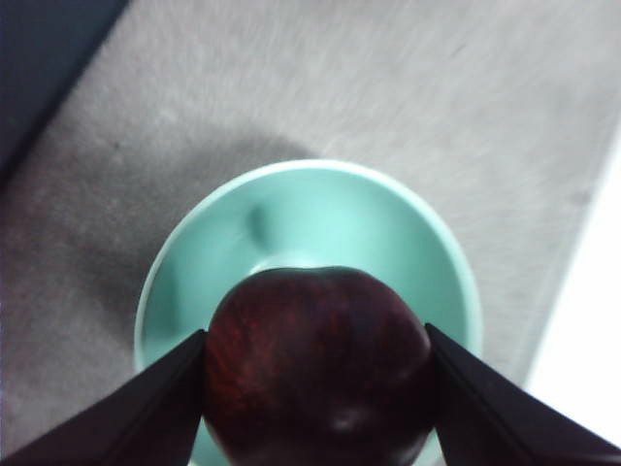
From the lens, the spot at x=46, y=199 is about 18.7 centimetres away.
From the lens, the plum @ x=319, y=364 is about 9.9 centimetres away.
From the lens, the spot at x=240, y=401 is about 10.2 centimetres away.
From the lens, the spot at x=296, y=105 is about 21.6 centimetres away.
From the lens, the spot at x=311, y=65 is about 21.9 centimetres away.
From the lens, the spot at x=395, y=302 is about 11.5 centimetres away.
